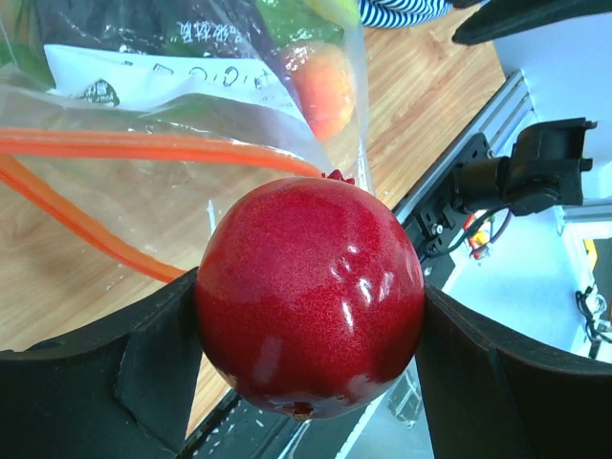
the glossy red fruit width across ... 0.068 metres
